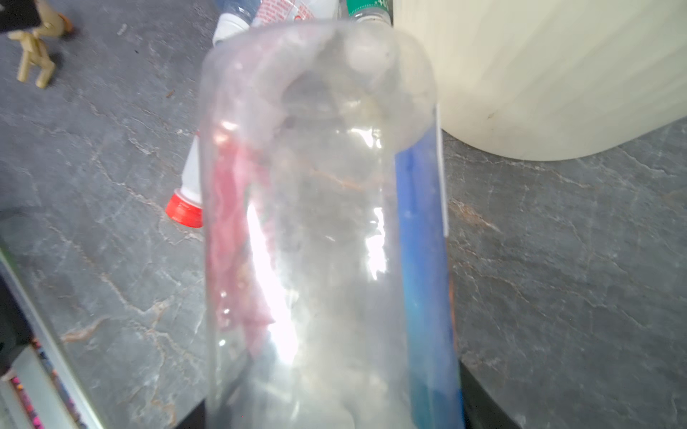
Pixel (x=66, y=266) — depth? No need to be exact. 22 cm.
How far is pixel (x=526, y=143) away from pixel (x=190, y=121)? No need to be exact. 29 cm.
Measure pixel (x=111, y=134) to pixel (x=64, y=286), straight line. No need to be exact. 14 cm.
